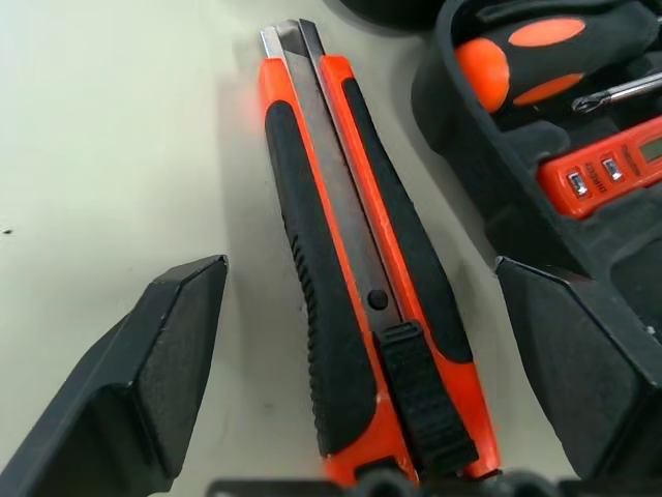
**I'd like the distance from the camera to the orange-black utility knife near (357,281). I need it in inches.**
3.8 inches.

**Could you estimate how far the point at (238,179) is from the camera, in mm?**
114 millimetres.

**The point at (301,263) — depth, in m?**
0.096 metres.

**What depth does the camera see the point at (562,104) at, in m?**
0.125 metres.

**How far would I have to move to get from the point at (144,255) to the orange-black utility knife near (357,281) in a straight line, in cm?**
5.4 centimetres.

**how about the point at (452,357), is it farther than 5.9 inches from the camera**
No.

